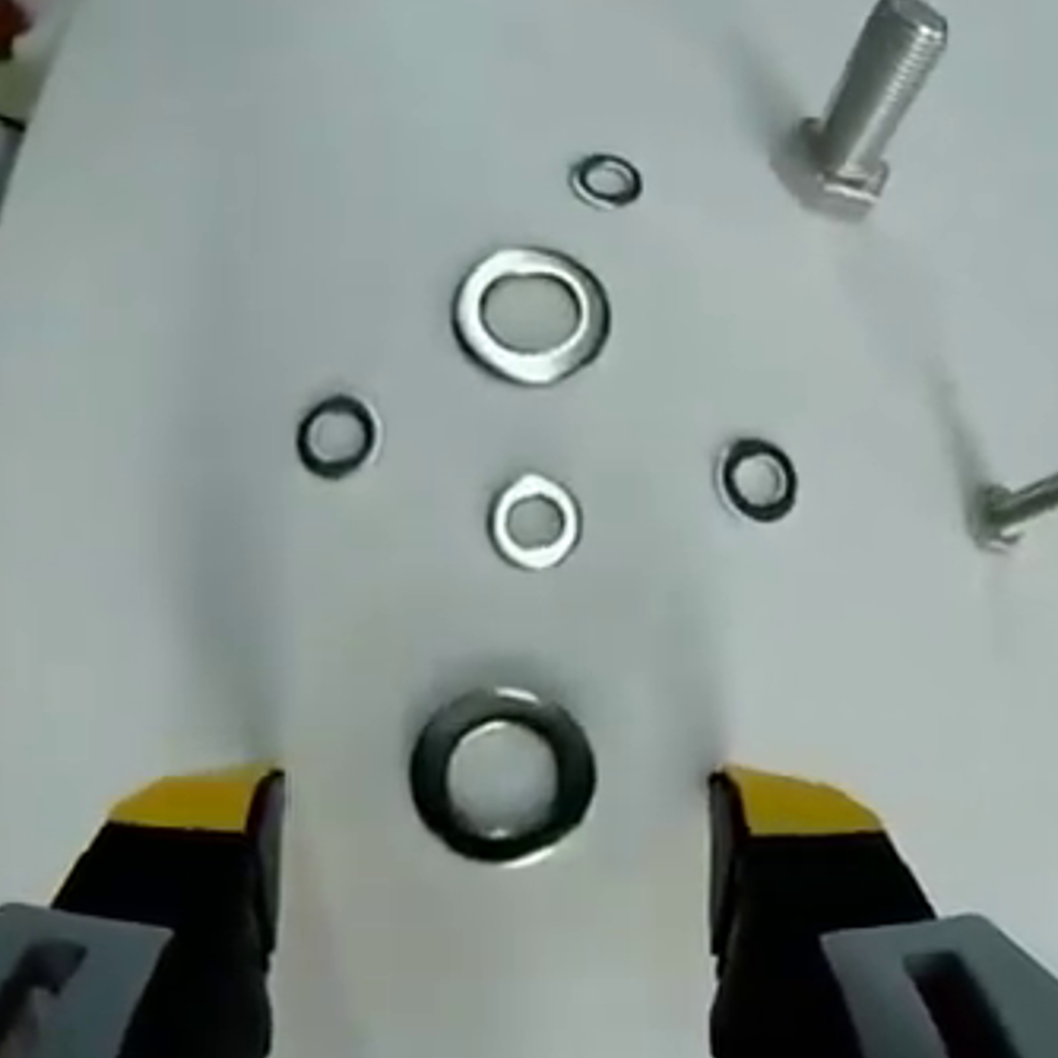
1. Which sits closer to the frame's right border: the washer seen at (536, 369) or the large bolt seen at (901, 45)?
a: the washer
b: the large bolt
b
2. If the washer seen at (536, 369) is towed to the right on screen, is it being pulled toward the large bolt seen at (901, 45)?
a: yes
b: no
a
